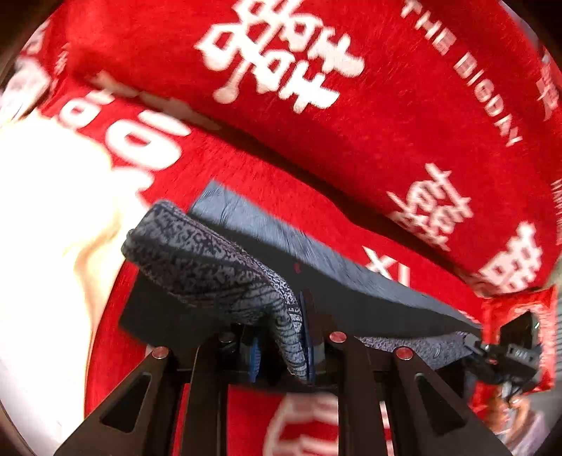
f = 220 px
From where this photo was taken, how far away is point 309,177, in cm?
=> Approx. 35.5 cm.
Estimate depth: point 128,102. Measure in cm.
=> Approx. 27.2 cm.
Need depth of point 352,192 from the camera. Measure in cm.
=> Approx. 31.3 cm.
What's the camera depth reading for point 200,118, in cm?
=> Approx. 31.1 cm.
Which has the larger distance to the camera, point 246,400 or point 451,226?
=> Point 451,226.
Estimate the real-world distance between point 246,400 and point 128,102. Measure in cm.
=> Approx. 51.3 cm.
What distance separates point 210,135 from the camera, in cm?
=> Approx. 31.2 cm.
